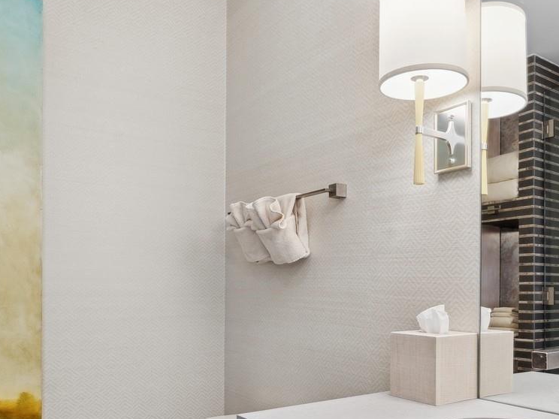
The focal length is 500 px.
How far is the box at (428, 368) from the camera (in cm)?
117.3
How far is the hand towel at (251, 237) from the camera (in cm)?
193.3
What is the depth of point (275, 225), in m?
1.703
